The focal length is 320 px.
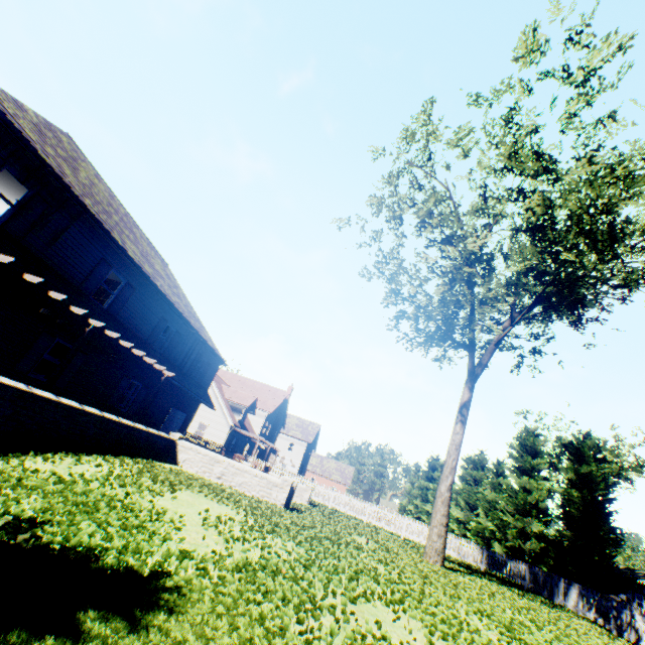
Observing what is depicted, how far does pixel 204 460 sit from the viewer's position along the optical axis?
12758 mm

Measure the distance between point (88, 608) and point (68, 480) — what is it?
374 cm

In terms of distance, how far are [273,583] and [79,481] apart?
4.27m

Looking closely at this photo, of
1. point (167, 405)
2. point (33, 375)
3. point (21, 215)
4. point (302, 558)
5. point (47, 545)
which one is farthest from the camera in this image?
point (167, 405)

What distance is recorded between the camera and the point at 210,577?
4.49m

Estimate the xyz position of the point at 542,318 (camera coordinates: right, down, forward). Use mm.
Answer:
(12195, -195, 17859)

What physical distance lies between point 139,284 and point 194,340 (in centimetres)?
640

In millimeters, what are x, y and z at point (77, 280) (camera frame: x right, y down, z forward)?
(-9613, -1638, 12633)

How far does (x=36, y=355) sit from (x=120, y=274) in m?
4.48

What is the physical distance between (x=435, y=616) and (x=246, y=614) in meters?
4.05

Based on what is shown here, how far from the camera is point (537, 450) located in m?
31.7

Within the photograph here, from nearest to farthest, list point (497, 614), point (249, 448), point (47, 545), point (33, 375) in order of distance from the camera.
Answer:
1. point (47, 545)
2. point (497, 614)
3. point (33, 375)
4. point (249, 448)

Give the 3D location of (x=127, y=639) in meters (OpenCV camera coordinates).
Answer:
(-1.82, 2.96, 3.01)

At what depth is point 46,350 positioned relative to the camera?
481 inches

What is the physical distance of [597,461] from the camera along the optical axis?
25.4 m

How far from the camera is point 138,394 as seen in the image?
57.9 ft

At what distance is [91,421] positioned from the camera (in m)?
8.80

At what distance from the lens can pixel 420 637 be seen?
16.5 ft

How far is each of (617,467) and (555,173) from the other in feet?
145

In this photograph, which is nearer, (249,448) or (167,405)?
(167,405)

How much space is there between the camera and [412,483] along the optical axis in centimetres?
7269

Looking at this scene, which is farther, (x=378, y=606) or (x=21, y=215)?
(x=21, y=215)

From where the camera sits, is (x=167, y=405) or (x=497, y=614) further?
(x=167, y=405)
